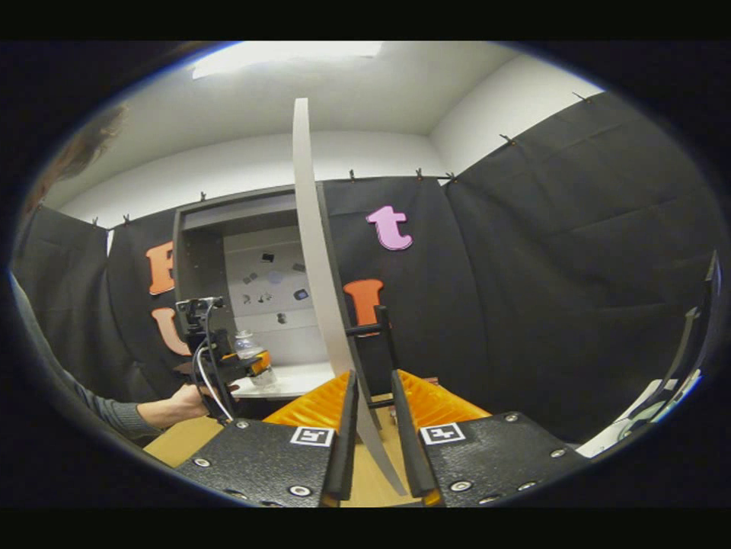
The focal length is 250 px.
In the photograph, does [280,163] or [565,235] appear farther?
[280,163]

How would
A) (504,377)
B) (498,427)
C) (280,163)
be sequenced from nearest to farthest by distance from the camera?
(498,427) → (504,377) → (280,163)

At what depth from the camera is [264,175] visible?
1670 millimetres

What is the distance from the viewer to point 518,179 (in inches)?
38.11

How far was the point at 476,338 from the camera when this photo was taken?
1200mm

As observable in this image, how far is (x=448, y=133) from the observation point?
1.872 meters

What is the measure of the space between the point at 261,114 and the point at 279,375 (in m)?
2.119

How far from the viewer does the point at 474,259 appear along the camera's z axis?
1275 mm

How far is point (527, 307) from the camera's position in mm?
1008

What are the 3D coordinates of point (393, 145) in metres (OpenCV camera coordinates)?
(0.271, -1.455, 2.093)

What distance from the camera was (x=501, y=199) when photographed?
1089mm

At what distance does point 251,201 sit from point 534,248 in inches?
47.18

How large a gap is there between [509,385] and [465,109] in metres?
2.465

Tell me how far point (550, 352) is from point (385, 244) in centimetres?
106.6

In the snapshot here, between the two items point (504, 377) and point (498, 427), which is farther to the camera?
point (504, 377)

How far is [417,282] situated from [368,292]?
0.864 ft

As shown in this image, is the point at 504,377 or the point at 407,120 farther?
the point at 407,120

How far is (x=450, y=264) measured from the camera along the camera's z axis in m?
1.266

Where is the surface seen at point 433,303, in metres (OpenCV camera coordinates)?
(0.352, 0.171, 1.213)

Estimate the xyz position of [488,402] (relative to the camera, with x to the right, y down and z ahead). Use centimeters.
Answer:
(74.1, 87.1, 113.7)

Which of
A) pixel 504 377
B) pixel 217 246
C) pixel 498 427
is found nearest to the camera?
pixel 498 427

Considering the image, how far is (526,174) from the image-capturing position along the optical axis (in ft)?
3.016

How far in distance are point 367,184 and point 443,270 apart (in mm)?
697
